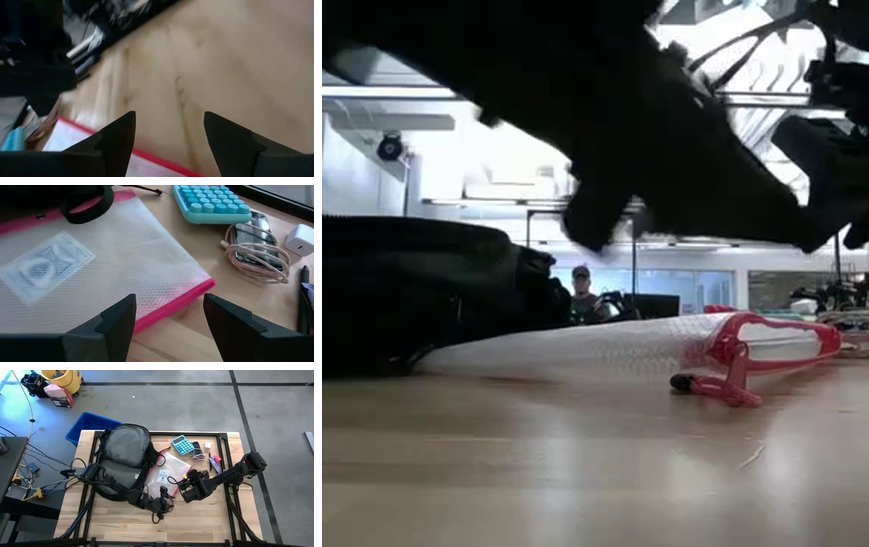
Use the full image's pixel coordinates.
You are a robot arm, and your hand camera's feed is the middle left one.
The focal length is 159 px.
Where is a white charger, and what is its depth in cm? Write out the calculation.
Position in the image: (300, 239)
Endpoints: (299, 224), (299, 255)
Span in pixels = 255 - 224 = 31 px
Physical span: about 5.6 cm
Depth = focal length * physical span / span in pixels = 159 * 5.6 / 31 = 28.7 cm
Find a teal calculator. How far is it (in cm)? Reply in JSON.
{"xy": [211, 202], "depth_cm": 25.5}
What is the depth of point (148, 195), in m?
0.312
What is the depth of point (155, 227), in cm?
26.5
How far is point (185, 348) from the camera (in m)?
0.184
